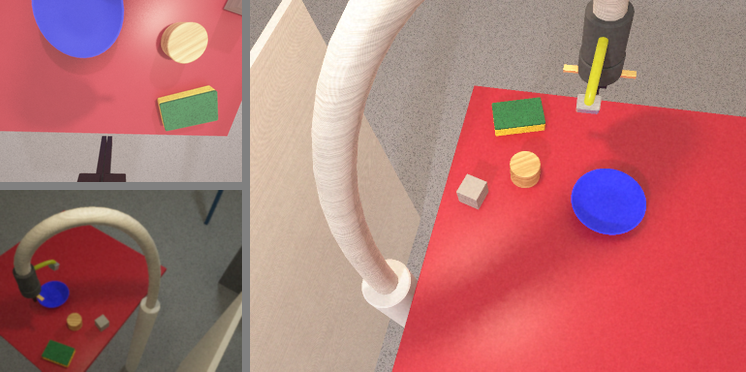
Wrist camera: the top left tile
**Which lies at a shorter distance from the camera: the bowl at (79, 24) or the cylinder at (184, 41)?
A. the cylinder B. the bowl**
A.

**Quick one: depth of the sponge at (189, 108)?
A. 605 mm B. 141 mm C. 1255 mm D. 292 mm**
D.

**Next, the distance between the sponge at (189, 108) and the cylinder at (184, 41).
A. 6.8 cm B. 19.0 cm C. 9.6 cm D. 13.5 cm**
D.

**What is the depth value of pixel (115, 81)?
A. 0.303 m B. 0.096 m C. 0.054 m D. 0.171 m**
A.

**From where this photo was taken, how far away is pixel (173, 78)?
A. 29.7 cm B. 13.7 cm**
A.

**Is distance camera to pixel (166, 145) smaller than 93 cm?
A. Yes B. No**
B.

